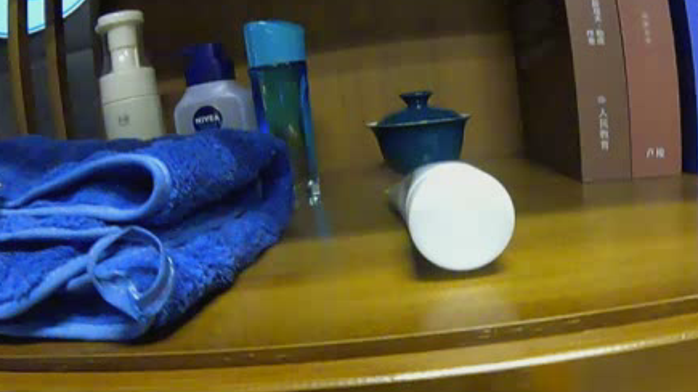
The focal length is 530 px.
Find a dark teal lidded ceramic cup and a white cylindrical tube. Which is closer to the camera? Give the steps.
Dark teal lidded ceramic cup: at (421, 130), depth ≈ 34.1 cm
White cylindrical tube: at (456, 212), depth ≈ 17.0 cm
Comparison: 17.0 < 34.1
Closer: white cylindrical tube
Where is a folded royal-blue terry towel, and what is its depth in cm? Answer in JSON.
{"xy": [81, 235], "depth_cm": 15.0}
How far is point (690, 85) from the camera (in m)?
0.286
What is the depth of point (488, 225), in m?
0.171
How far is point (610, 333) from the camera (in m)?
0.135
